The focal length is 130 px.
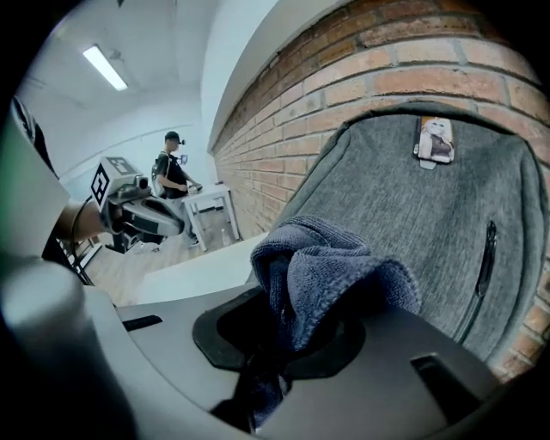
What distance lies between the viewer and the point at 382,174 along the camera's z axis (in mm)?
108

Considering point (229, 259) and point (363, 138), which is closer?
point (363, 138)

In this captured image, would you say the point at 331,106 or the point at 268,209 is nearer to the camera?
the point at 331,106

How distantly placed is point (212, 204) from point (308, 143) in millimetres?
3391

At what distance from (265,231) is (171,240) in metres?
2.297

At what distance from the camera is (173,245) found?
186.4 centimetres

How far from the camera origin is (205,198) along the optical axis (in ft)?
4.931

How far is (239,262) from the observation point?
397 mm

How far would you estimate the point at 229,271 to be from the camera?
364 mm

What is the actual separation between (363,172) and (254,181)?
0.716 meters

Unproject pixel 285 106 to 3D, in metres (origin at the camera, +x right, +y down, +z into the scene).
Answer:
(0.015, -0.378, 0.357)

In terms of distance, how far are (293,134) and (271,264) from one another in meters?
0.418

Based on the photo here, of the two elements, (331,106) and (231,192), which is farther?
(231,192)

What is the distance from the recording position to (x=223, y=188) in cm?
166.6

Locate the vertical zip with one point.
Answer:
(487, 257)

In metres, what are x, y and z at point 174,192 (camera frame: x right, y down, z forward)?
(-1.351, -0.325, 1.357)

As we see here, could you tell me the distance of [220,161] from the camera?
184.4cm

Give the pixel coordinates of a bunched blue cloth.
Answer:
[335, 275]

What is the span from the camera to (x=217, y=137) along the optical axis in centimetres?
146.4
